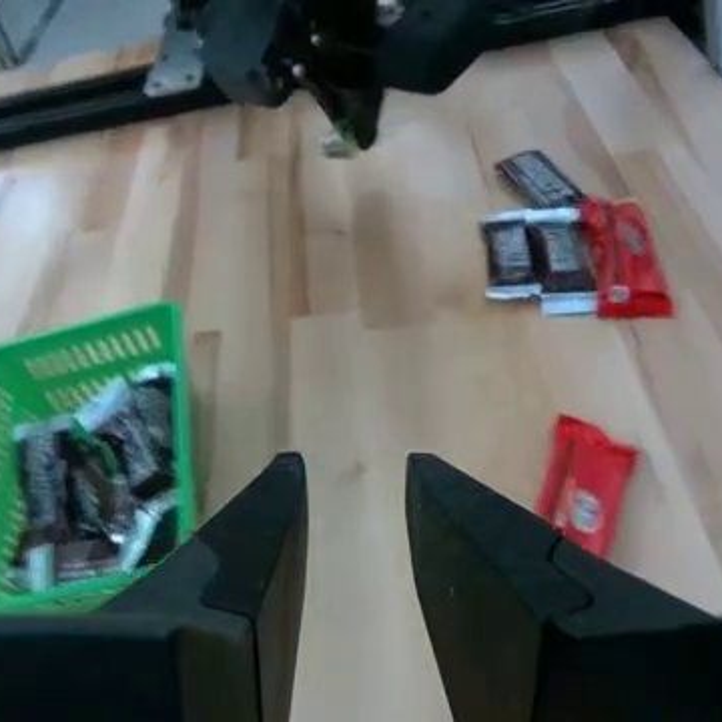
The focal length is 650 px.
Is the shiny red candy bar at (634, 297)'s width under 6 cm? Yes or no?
Yes
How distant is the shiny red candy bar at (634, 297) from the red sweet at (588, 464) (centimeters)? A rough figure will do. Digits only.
11
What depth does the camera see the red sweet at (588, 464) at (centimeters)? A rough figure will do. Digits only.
29
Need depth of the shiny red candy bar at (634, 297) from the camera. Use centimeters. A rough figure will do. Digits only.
34
